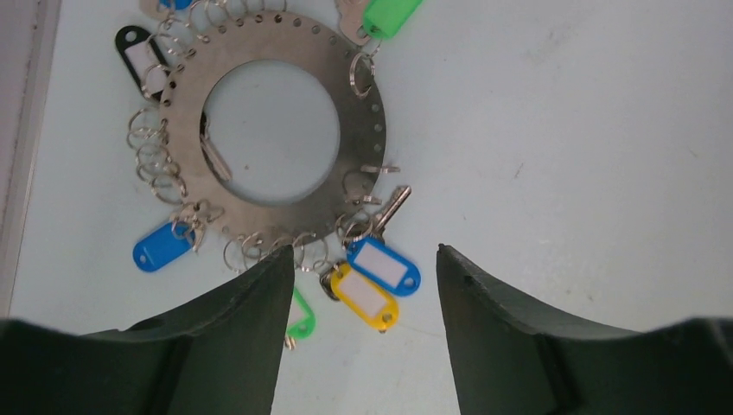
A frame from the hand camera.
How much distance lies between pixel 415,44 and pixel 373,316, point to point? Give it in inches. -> Roughly 6.4 inches.
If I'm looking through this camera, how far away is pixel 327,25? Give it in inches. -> Roughly 8.3 inches.
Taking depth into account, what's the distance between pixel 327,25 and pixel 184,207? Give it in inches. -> Roughly 5.6 inches.
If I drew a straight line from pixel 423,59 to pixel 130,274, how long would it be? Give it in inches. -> Roughly 9.2 inches.
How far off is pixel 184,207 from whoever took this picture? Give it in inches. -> Roughly 9.3 inches.
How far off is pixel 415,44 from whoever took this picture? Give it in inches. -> Roughly 8.1 inches.
